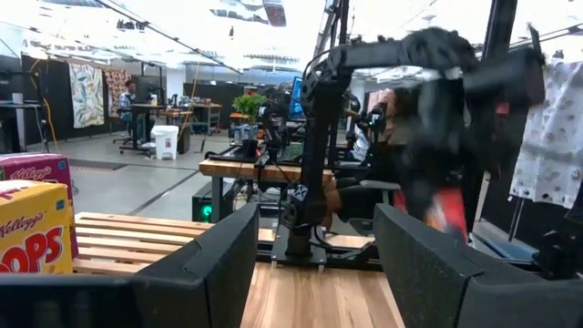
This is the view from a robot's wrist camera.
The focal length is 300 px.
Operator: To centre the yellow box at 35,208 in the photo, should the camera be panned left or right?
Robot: Left
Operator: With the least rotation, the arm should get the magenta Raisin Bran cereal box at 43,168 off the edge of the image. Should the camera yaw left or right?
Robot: Right
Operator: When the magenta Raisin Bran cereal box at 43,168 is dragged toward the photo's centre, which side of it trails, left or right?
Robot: Left
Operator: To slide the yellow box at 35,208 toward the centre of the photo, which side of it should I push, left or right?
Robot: Left
